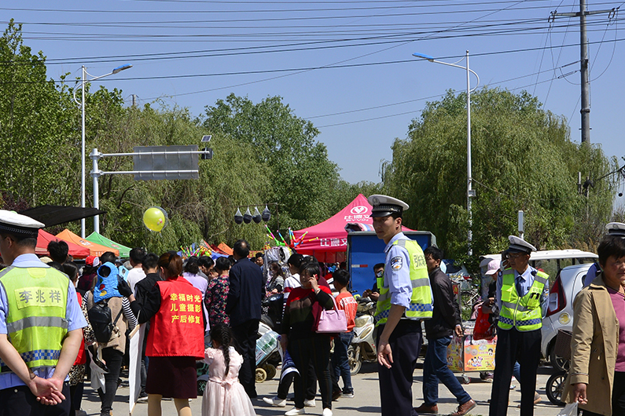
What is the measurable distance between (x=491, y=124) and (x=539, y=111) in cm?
521

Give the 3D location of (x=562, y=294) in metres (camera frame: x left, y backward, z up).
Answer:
(-2.68, -11.90, -0.95)

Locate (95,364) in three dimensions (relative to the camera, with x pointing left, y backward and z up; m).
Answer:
(2.51, -12.35, -1.81)

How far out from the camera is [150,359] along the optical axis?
9.62 meters

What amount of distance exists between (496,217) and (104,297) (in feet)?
93.6

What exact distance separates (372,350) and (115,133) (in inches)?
1495

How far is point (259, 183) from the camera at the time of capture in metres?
63.8

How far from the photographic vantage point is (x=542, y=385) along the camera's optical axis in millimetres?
16835

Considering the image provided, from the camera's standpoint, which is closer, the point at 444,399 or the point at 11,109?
the point at 444,399

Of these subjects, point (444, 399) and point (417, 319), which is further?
point (444, 399)

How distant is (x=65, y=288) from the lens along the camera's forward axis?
620cm

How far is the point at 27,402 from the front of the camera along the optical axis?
236 inches

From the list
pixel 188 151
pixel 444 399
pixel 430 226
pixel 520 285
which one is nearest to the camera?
pixel 520 285

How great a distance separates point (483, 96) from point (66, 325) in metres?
52.8

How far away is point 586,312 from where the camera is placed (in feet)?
25.1

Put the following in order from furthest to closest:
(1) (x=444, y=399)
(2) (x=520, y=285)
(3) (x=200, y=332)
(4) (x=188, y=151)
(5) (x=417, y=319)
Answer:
(4) (x=188, y=151), (1) (x=444, y=399), (2) (x=520, y=285), (3) (x=200, y=332), (5) (x=417, y=319)

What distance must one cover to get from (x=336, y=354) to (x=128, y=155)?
112 ft

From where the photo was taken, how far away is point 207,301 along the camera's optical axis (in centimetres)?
1279

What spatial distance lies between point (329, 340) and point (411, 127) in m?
48.8

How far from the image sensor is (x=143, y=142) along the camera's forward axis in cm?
5418

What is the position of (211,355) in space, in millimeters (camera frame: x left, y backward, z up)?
(940, -10038, -1384)

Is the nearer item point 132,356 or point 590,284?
point 590,284

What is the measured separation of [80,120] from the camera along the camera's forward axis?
5054cm
